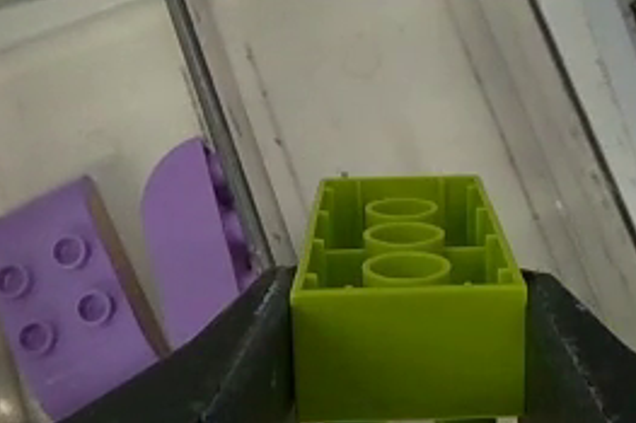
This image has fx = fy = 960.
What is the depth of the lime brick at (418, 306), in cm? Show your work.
Real size ≈ 3.0 cm
Opposite edges: (293, 309), (526, 304)
Size in pixels = √((526 - 293)² + (309 - 304)²) = 233 px
Depth = focal length × real size / size in pixels = 960 × 3.0 / 233 = 12.4 cm
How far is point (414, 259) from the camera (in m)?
0.138
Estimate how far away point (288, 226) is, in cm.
26.6
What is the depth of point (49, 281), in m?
0.242
